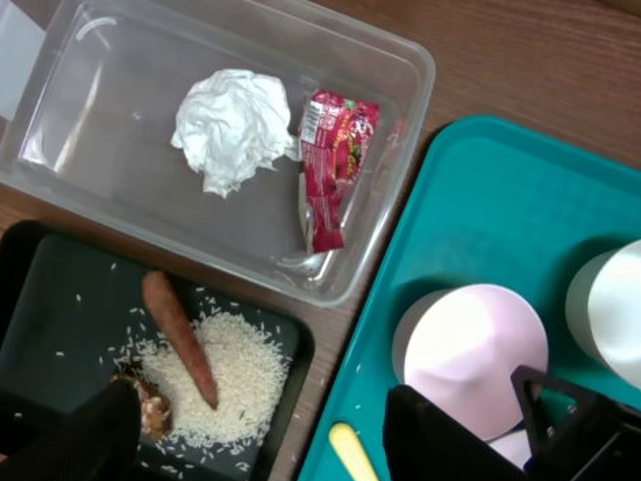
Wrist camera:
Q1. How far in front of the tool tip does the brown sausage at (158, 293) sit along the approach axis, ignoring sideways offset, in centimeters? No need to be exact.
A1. 24 cm

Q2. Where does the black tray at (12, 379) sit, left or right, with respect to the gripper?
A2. left

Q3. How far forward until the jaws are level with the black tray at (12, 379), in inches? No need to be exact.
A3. 9 in

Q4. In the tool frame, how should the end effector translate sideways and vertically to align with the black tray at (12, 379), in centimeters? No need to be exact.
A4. 23 cm to the left, 21 cm down

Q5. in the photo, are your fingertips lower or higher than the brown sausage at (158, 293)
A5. lower

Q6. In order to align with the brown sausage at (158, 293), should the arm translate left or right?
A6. left

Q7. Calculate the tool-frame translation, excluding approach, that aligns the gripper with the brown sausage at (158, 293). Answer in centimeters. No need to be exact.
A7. 9 cm to the left, 12 cm down

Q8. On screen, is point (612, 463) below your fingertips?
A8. yes

